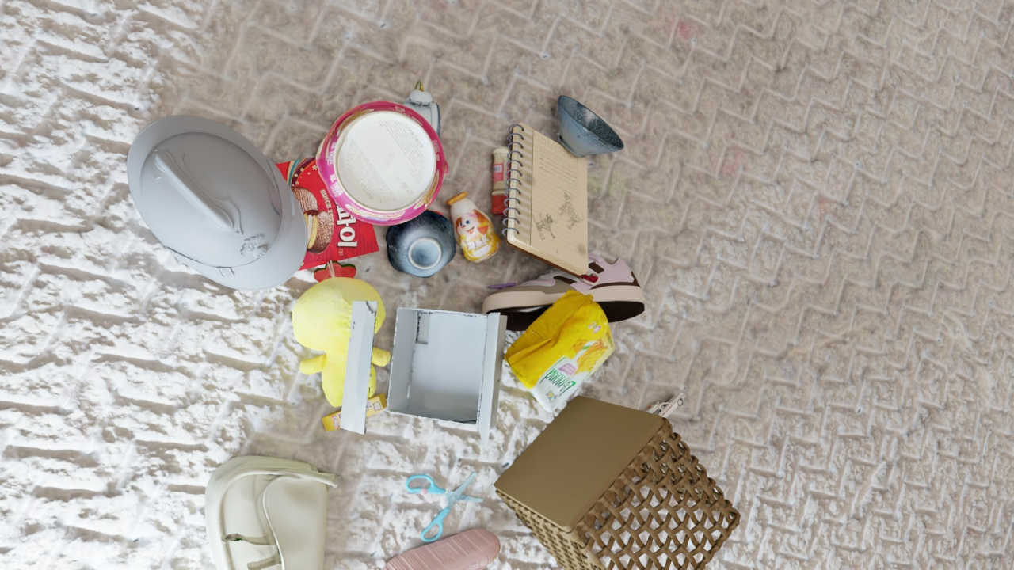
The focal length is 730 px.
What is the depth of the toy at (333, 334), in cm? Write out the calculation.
Edge pixels: (338, 277), (338, 407)
Real span parallel to the image plane ~ 18.8 cm
Span in the image = 407 - 277 = 130 px
Distance = focal length * real span / span in the image = 730 * 18.8 / 130 = 105.6 cm
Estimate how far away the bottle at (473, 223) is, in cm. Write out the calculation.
Edge pixels: (455, 195), (487, 259)
Real span parallel to the image plane ~ 11.2 cm
Span in the image = sqrt((487 - 455)**2 + (259 - 195)**2) = 72 px
Distance = focal length * real span / span in the image = 730 * 11.2 / 72 = 113.6 cm
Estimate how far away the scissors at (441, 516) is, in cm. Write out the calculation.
Edge pixels: (406, 480), (473, 479)
Real span parallel to the image plane ~ 10.6 cm
Span in the image = sqrt((473 - 406)**2 + (480 - 479)**2) = 67 px
Distance = focal length * real span / span in the image = 730 * 10.6 / 67 = 115.5 cm
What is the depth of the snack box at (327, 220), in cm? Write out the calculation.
Edge pixels: (314, 157), (338, 261)
Real span parallel to the image plane ~ 15.4 cm
Span in the image = sqrt((338 - 314)**2 + (261 - 157)**2) = 107 px
Distance = focal length * real span / span in the image = 730 * 15.4 / 107 = 105.1 cm
